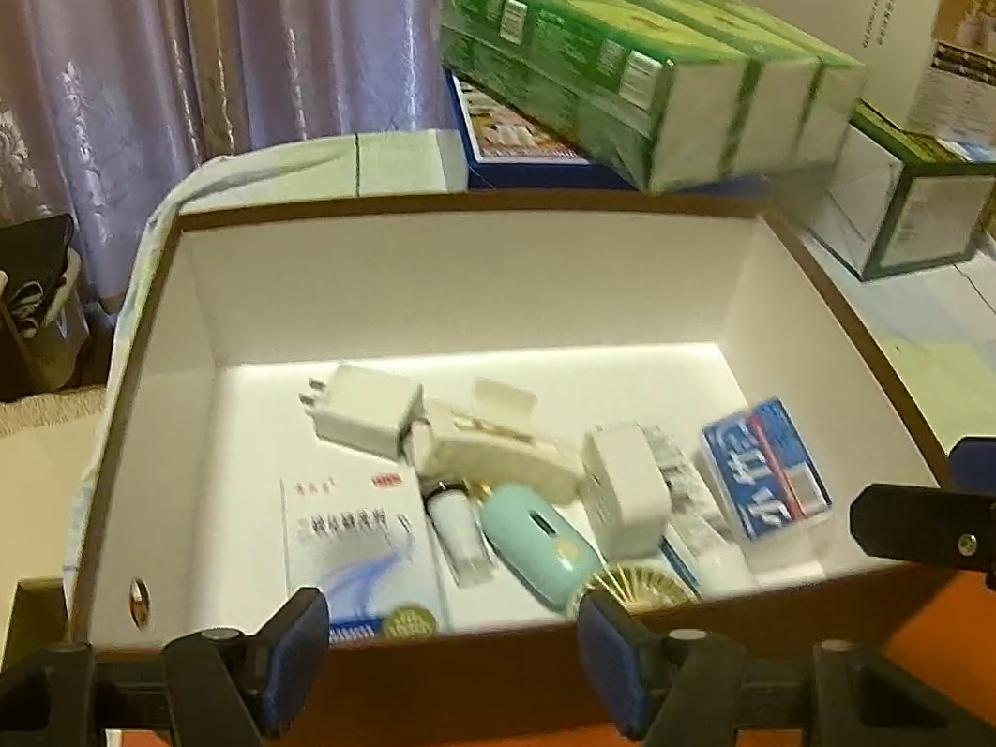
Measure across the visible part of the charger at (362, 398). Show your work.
Real size: about 4.5 cm
Edges: (349, 446), (371, 369)
Size in the image = sqrt((371 - 349)^2 + (446 - 369)^2) = 80 px
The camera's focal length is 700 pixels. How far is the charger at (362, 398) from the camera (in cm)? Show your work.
Depth = focal length * real size / size in the image = 700 * 4.5 / 80 = 39.4 cm
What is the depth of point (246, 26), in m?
1.178
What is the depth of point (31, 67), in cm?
113.2
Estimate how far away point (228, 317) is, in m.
0.396
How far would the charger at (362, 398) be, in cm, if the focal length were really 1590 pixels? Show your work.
Depth = focal length * real size / size in the image = 1590 * 4.5 / 80 = 89.4 cm
